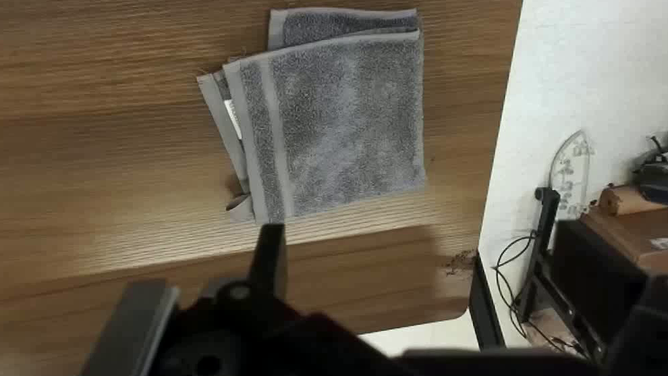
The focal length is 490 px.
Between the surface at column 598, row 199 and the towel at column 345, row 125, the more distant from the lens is the surface at column 598, row 199.
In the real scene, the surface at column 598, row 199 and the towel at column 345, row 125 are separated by 1147 millimetres, point to point.
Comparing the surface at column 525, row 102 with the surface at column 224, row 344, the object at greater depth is the surface at column 525, row 102.
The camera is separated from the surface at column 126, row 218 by 484 millimetres.
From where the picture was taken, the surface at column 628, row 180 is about 1330 millimetres away.
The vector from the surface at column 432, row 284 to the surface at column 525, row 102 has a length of 723 millimetres.
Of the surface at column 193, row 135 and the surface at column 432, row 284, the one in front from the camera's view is the surface at column 193, row 135.
